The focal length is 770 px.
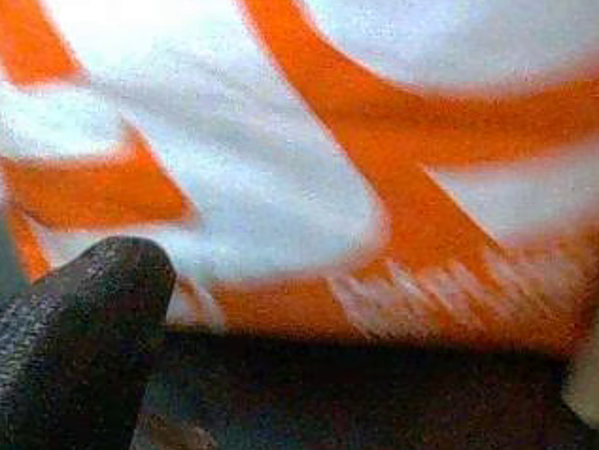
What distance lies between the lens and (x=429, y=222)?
269 mm

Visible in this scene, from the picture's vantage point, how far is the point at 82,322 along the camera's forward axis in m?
0.078

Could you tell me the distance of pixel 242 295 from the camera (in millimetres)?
314

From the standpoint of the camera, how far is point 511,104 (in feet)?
0.764

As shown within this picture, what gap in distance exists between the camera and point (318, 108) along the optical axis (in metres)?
0.246

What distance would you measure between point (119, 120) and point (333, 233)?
85mm

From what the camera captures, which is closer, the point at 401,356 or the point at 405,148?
the point at 405,148

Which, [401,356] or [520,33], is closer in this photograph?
[520,33]

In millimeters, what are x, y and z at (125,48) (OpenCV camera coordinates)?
(-57, -58, 255)

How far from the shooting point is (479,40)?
21.9 centimetres

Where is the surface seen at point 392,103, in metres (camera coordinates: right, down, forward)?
(0.029, -0.038, 0.239)

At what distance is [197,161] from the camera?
0.274 m

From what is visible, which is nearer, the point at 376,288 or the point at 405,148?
the point at 405,148

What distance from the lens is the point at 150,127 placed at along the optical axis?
27.1 centimetres

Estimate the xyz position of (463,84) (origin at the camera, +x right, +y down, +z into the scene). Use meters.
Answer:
(0.050, -0.043, 0.230)

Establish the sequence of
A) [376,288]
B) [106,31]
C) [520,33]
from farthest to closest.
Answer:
[376,288] > [106,31] > [520,33]

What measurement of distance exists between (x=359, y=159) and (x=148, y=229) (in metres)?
0.093

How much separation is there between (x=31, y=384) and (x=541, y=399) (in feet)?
0.955

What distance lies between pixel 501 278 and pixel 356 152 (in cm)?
7.7

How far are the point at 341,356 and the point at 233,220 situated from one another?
9.2 cm

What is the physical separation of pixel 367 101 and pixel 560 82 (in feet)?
0.195

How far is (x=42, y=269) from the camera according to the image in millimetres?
356

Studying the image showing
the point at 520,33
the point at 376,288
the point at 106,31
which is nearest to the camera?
the point at 520,33
